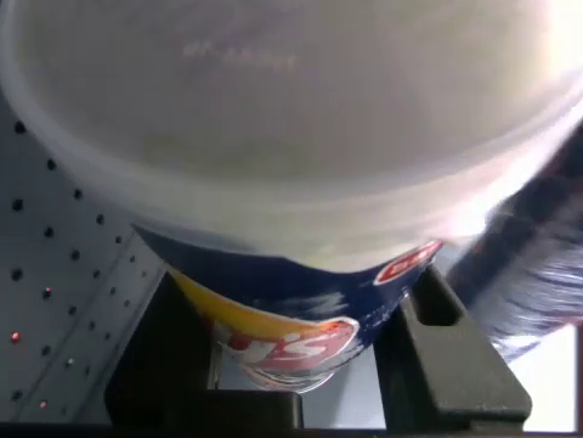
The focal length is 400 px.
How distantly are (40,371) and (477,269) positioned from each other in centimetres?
23.6

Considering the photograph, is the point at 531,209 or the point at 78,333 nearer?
the point at 531,209

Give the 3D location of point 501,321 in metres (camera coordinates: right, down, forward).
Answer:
(0.105, 0.052, 0.208)

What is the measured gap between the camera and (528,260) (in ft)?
0.556

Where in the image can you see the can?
(286, 183)

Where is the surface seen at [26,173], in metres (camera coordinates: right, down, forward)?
(-0.118, -0.020, 0.168)

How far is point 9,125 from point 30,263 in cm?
6.6

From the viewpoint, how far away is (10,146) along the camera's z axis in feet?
0.518

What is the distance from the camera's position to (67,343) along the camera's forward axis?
221 millimetres

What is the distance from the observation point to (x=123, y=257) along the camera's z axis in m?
0.251

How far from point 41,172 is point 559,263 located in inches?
8.72

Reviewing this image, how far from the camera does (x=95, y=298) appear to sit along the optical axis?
234 millimetres

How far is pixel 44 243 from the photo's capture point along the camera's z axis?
0.187 meters

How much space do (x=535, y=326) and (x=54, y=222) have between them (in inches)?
9.45

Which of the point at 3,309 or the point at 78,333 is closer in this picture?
the point at 3,309

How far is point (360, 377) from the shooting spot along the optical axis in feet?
0.856

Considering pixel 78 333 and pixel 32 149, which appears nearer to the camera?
pixel 32 149

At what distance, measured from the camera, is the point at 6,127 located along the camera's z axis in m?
0.155
